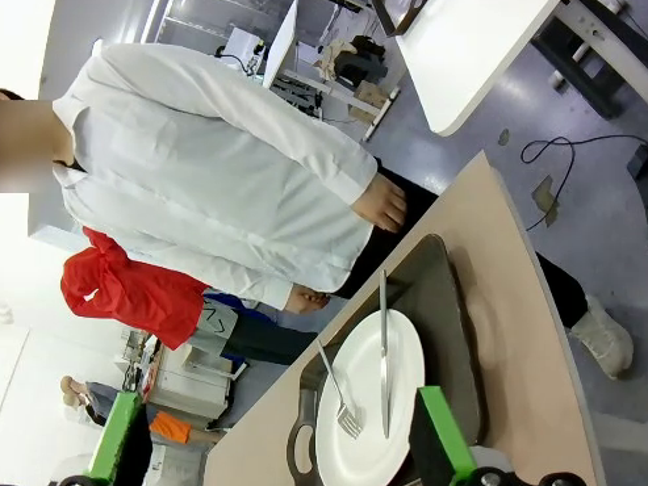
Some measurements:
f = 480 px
between pixel 249,96 and pixel 54,308 which is further from camera
Answer: pixel 54,308
How far into the scene is pixel 242,399, counting from the camera? Use m.
Answer: 4.39
In the actual world, pixel 442,201 is how far from pixel 54,308? Use m.
Answer: 5.01
So is pixel 494,7 further from the camera than 0.54 m, would you say?
Answer: yes
If I drew a straight line from pixel 494,7 to pixel 50,326, how long would it be? Use m.
Answer: 5.24
How far back from the lens is pixel 179,28? Use m.
Answer: 4.85
Between pixel 50,326 and pixel 442,201, which is further from where the shot was taken?
Answer: pixel 50,326
how far between pixel 179,28 and pixel 249,96
Use m.
Answer: 4.94
